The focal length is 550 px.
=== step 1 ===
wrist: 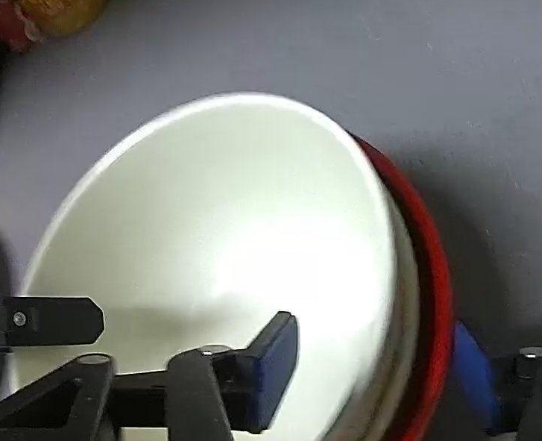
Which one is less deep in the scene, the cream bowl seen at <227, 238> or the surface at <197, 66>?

The cream bowl seen at <227, 238> is closest.

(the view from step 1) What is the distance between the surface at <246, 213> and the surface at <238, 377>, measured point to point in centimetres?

About 10.0 centimeters apart.

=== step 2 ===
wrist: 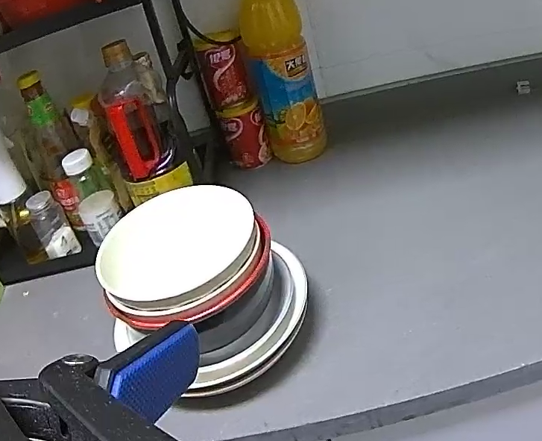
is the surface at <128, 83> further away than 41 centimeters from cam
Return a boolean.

True

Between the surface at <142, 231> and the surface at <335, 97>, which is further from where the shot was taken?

The surface at <335, 97> is more distant.

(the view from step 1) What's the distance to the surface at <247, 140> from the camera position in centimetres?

It's 18.3 centimeters away.

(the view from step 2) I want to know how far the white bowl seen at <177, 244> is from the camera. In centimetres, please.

Roughly 48.1 centimeters from the viewpoint.

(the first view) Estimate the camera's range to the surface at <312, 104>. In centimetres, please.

The camera is 32.3 centimeters from the surface at <312, 104>.

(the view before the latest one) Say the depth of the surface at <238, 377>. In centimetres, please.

Maybe 10.5 centimeters.

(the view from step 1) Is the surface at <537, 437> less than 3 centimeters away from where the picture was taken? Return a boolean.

False

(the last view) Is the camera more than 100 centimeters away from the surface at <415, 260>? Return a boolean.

False

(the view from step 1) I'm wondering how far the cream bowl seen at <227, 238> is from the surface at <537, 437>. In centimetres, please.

It comes to 15.2 centimeters.

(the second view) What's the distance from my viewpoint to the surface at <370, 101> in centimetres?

The surface at <370, 101> sits about 80.4 centimeters away.

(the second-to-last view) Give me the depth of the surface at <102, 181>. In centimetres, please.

It's roughly 19.7 centimeters from the lens.

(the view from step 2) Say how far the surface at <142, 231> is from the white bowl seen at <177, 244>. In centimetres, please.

Somewhere around 5.3 centimeters.

